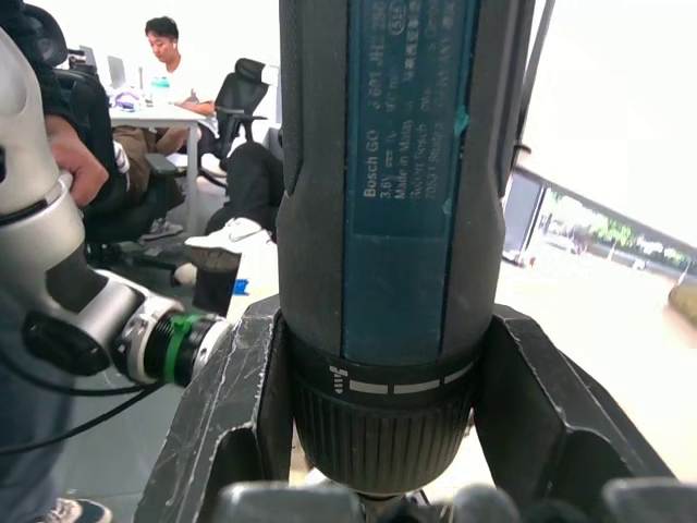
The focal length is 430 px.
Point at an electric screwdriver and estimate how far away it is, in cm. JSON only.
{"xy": [403, 89], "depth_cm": 5.6}
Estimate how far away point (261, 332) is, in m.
0.072
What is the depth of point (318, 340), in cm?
7.1
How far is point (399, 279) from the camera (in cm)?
6.2
